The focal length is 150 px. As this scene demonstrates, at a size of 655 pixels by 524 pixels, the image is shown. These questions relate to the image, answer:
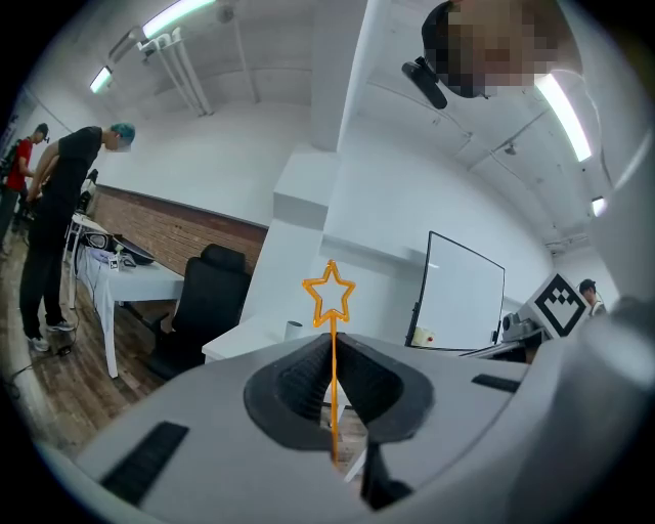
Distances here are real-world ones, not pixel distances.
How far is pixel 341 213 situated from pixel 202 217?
131.8 centimetres

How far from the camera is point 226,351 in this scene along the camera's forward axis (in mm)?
439

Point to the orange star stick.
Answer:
[330, 308]

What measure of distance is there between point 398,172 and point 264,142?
4.503 feet

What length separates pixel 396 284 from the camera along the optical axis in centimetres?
132.9

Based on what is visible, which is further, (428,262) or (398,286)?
(398,286)

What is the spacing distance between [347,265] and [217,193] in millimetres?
1317

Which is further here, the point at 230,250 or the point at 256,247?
the point at 256,247

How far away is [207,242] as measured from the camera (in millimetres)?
1188

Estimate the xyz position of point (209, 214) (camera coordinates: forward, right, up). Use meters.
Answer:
(1.214, -1.152, 0.446)

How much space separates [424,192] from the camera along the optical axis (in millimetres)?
1350

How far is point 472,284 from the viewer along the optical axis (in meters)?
1.086

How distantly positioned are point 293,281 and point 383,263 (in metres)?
0.795

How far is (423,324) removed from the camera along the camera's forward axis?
3.173 ft

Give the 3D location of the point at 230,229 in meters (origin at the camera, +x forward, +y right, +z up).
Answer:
(1.226, -0.891, 0.282)

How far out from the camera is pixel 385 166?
1337mm

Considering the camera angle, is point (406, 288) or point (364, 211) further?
point (406, 288)

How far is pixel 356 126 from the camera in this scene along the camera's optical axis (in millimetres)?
1388
